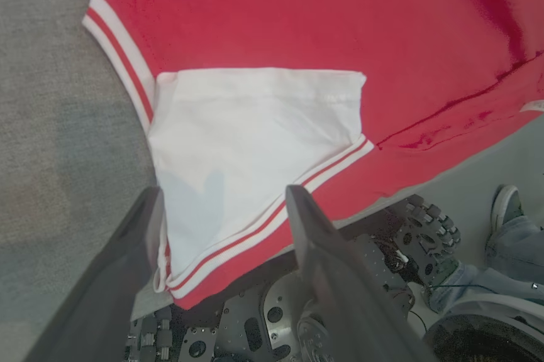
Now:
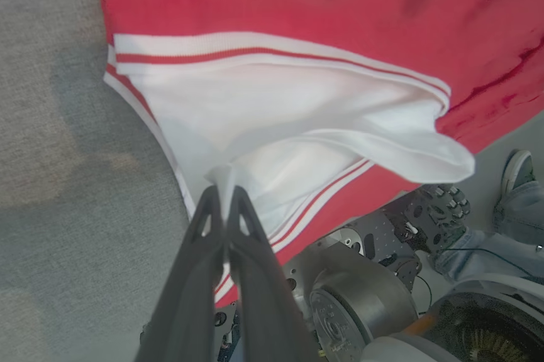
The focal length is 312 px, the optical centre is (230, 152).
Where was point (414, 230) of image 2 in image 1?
[405, 258]
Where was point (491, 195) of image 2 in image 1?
[482, 230]
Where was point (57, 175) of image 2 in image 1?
[14, 129]
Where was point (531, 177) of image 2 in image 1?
[520, 212]
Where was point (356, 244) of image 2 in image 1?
hidden
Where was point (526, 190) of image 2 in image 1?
[515, 225]
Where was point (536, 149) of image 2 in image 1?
[522, 186]
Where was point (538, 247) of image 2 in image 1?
[532, 284]
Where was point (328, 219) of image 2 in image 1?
hidden
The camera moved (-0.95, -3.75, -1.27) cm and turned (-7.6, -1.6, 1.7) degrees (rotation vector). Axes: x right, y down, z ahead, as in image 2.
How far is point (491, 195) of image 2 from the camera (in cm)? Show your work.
Match in image 1: (482, 230)
Lens distortion: too large to triangulate
Depth ≈ 83.6 cm
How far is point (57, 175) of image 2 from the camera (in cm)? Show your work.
Match in image 1: (14, 129)
Lens distortion: small
Without the rotation = (14, 129) rotated by (7.6, 1.6, -1.7) degrees = (22, 94)
Parallax in y = 94 - 175 = -81 px
Pixels from centre = 94 - 152 = -58 px
Depth = (focal length * move down - pixels from centre * move ahead) / parallax = (312 * (-3.75) - (-58) * (-1.27)) / (-81) = (-1170 - 73.66) / (-81) = -1243.66 / (-81) = 15.4 cm
